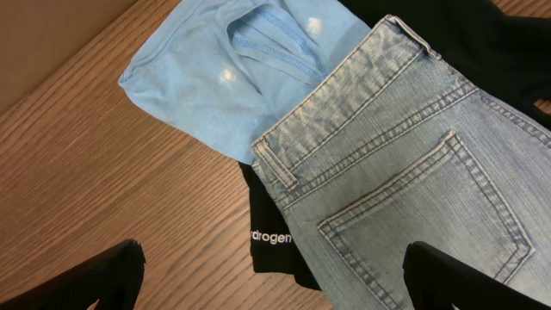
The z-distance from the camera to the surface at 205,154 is 29 centimetres.
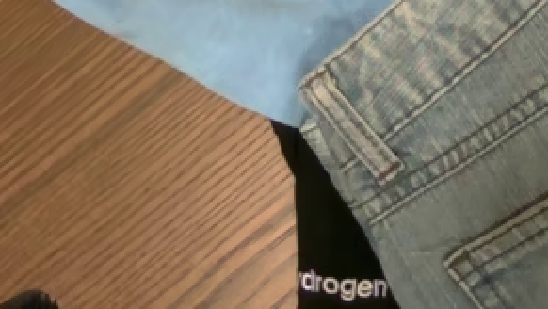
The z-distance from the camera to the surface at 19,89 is 32 centimetres.
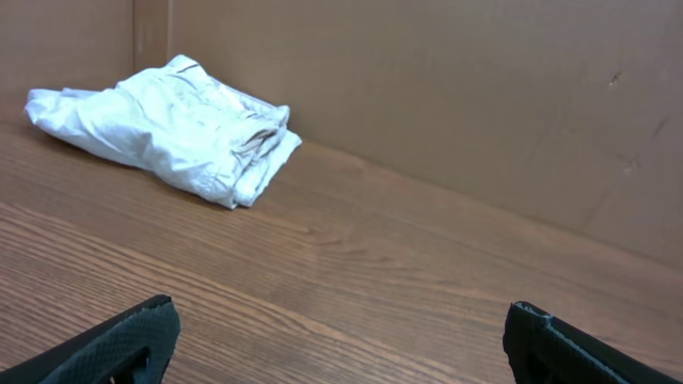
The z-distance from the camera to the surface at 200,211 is 38 centimetres.
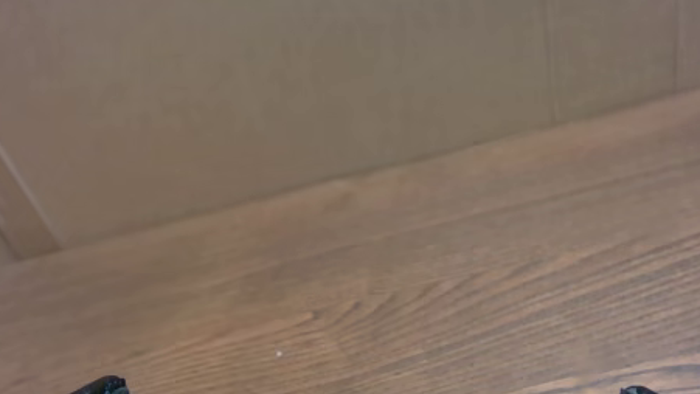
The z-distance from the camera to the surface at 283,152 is 64 centimetres.
